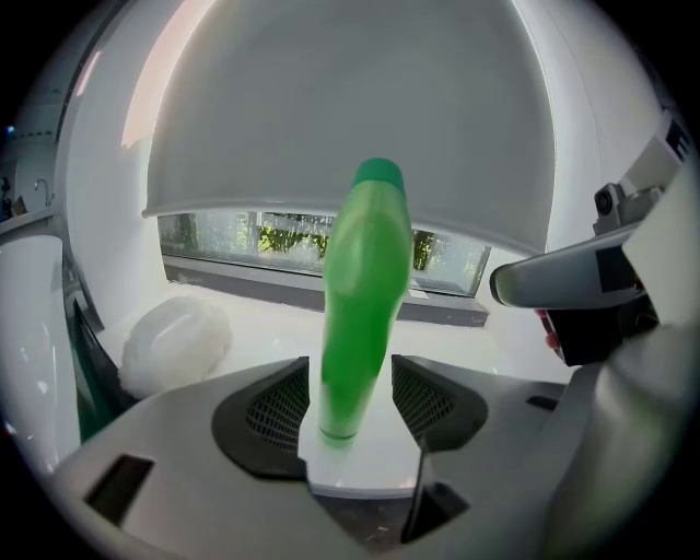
The photo places the surface at (471, 196) at a depth of 17 centimetres.
The distance from the camera to the surface at (261, 236) is 44 centimetres.
Of the surface at (254, 252) and the surface at (311, 277), the more remote from the camera is the surface at (254, 252).
A string stretched from the surface at (254, 252) to the surface at (493, 341) would measure 67 centimetres.
